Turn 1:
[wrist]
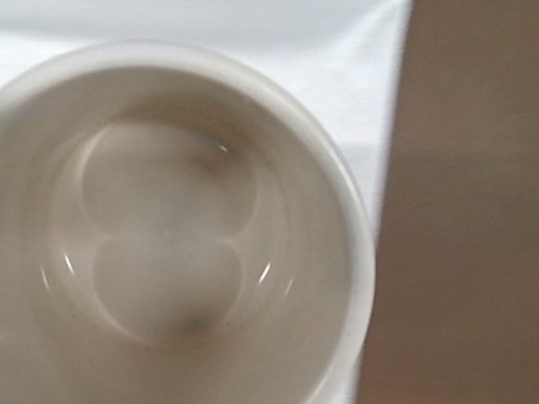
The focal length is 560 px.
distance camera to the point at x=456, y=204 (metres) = 0.303
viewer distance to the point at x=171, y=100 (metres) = 0.183
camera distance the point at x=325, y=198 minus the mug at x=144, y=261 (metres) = -0.025
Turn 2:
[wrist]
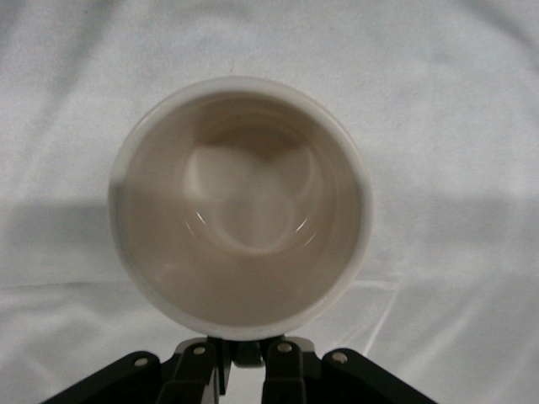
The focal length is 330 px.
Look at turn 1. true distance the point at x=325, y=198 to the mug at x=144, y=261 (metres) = 0.068
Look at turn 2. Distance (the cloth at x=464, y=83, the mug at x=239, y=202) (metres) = 0.169
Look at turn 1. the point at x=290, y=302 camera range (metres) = 0.175
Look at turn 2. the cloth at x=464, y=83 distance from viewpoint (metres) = 0.215
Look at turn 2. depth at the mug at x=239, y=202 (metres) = 0.192
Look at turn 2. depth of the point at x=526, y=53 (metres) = 0.212
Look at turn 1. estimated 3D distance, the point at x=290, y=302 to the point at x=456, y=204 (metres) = 0.159
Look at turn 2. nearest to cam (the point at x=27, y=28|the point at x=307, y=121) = point at x=307, y=121
